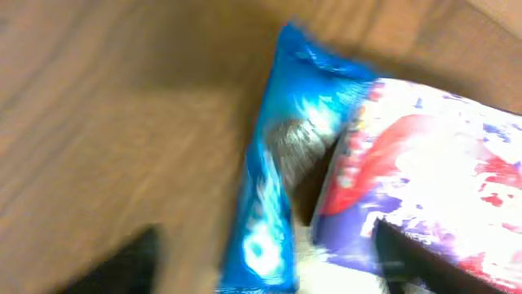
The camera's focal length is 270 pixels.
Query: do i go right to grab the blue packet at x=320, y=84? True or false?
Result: true
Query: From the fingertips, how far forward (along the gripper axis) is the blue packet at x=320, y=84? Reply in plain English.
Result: The blue packet at x=320, y=84 lies ahead of the gripper tips, along the gripper axis, by 0.113 metres.
